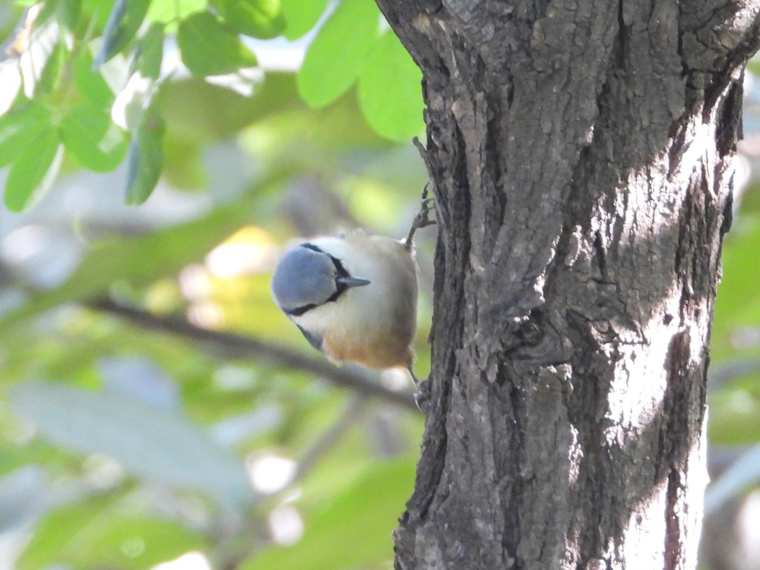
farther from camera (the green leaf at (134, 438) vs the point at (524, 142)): The green leaf at (134, 438)
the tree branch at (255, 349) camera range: 54.2 centimetres
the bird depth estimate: 44.8 centimetres
